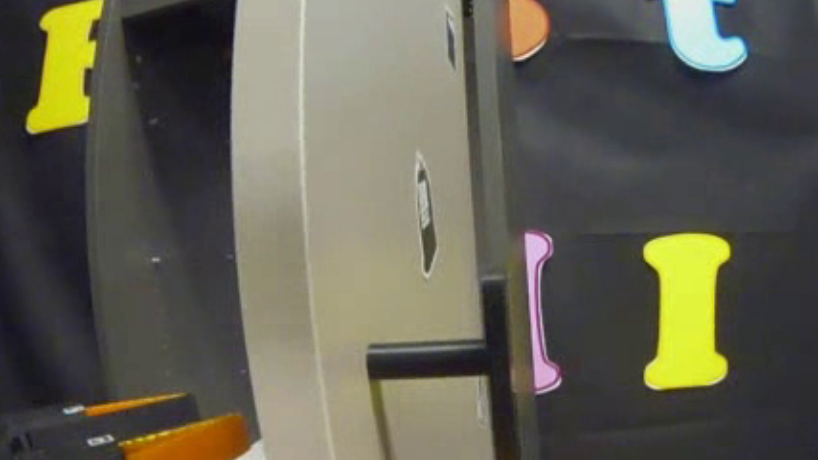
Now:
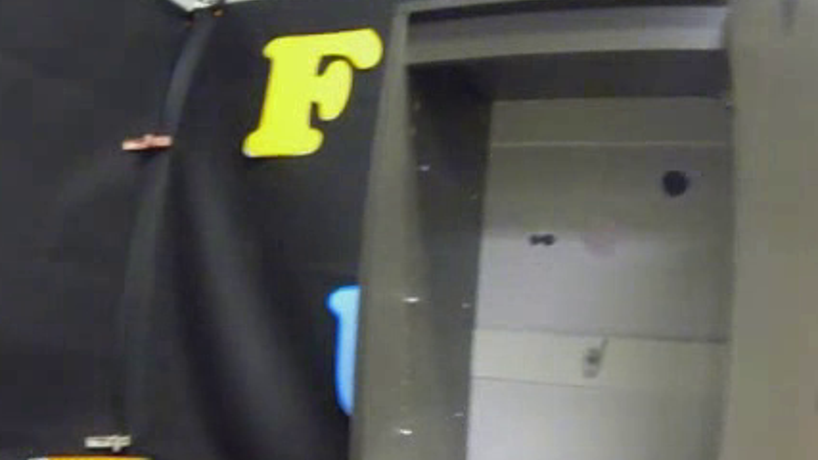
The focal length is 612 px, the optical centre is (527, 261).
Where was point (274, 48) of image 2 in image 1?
[49, 21]
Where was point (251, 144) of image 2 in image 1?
[32, 121]
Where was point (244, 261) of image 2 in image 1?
[38, 245]
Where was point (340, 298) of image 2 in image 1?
hidden
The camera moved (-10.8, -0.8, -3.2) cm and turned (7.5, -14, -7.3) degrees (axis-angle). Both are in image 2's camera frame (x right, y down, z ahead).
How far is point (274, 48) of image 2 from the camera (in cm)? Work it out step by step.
Match in image 1: (49, 21)
Lens distortion: too large to triangulate
Depth ~ 112.3 cm
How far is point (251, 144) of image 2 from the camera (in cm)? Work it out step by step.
Match in image 1: (32, 121)
Lens distortion: too large to triangulate
Depth ~ 109.5 cm
